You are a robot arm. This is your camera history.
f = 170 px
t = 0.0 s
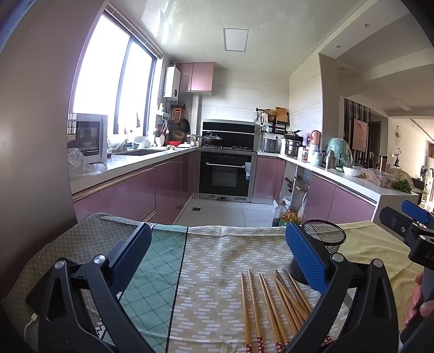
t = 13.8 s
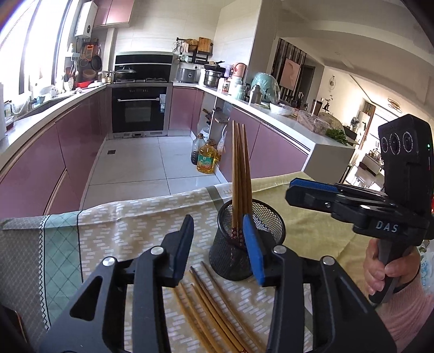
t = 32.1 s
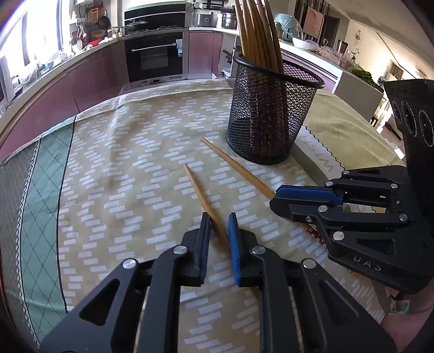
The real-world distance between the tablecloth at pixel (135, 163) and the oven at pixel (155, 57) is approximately 2.2m.
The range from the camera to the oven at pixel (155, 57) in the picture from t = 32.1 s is 1.6m.
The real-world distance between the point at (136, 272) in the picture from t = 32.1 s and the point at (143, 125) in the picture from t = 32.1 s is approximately 0.2m.
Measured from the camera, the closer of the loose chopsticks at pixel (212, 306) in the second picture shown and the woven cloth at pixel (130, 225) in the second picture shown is the loose chopsticks.
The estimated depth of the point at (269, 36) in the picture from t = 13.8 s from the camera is 1.3m.
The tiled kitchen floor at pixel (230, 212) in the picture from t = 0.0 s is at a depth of 2.1m.
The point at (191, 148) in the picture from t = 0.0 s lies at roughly 2.1m from the camera.
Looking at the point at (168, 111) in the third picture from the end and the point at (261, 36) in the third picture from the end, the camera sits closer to the point at (261, 36) in the third picture from the end.
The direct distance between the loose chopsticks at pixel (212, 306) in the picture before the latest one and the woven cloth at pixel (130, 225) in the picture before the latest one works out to 0.2m.
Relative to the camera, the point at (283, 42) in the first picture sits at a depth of 1.5m.
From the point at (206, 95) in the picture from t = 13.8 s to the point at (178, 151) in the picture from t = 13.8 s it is 0.7m.
